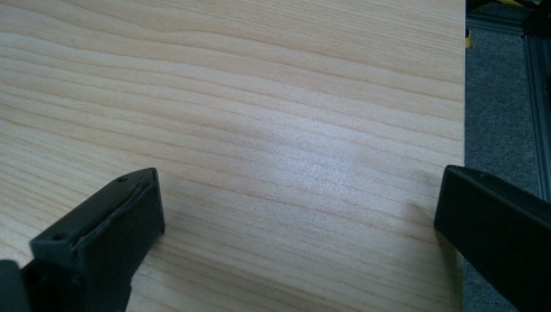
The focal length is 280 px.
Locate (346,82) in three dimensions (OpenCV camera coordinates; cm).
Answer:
(3.2, -3.3, 12.7)

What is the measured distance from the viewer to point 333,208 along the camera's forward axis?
0.336 ft

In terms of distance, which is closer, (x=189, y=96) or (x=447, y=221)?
(x=447, y=221)

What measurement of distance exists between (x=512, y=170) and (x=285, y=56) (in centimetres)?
102.7

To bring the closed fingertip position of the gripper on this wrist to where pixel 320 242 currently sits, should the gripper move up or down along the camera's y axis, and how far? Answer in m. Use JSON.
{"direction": "down", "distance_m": 0.023}

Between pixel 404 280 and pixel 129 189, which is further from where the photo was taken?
pixel 404 280

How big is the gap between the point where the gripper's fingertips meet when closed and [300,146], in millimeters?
10

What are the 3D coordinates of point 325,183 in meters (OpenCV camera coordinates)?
(0.019, 0.011, 0.106)

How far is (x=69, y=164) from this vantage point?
0.11 m

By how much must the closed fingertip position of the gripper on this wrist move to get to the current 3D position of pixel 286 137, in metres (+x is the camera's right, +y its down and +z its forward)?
(-0.004, -0.014, 0.003)

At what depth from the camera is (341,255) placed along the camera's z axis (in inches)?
3.75

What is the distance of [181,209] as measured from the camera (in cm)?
10.2

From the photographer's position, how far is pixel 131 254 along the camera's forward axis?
68mm

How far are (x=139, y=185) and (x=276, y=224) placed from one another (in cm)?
4.7

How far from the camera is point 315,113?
0.394ft

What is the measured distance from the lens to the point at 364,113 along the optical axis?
0.12 metres

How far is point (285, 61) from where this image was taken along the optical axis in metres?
0.13

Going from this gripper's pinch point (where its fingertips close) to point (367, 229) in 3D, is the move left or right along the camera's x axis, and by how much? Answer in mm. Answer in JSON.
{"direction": "right", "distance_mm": 24}

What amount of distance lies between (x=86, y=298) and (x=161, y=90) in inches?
3.65

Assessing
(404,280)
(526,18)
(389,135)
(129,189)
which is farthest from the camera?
(526,18)

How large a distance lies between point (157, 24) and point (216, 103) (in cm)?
6.0

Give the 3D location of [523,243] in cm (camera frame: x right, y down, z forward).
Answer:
(5.4, 1.9, 6.1)

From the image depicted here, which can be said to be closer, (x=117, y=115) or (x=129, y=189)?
(x=129, y=189)

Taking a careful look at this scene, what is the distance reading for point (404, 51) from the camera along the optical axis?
135mm

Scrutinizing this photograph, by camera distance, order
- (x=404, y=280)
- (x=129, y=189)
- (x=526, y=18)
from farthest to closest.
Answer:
(x=526, y=18), (x=404, y=280), (x=129, y=189)

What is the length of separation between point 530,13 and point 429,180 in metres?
1.55

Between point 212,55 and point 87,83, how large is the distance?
0.189 feet
